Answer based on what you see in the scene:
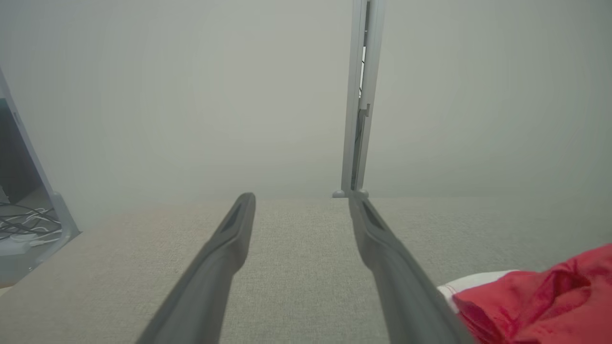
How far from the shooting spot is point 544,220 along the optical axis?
14.51 inches

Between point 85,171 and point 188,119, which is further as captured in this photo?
point 85,171

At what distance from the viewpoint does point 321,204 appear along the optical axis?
1.395 ft

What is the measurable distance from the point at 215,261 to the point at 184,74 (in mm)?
670

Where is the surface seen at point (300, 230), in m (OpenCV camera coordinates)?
(-0.009, 0.068, 0.344)

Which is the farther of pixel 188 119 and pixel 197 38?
pixel 188 119

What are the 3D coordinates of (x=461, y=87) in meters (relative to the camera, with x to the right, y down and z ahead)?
(0.415, -0.260, 0.612)

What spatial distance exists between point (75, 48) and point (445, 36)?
935 millimetres

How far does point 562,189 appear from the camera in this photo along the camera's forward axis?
0.730m

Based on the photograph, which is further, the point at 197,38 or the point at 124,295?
the point at 197,38

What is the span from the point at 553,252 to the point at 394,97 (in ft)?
1.561

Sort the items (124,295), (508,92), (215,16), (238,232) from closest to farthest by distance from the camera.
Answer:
(238,232), (124,295), (215,16), (508,92)

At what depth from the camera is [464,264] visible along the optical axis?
0.274 m

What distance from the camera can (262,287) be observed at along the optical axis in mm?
249

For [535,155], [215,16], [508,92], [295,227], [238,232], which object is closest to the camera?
[238,232]

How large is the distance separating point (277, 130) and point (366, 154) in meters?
0.270

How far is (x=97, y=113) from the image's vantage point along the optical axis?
0.631 meters

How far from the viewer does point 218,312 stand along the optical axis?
0.067 meters

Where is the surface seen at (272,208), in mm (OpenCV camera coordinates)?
(-60, 43, 413)

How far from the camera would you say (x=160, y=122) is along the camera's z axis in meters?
0.645

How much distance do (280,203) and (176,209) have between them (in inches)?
7.49

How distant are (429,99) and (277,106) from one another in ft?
1.356

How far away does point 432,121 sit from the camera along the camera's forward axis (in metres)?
0.652
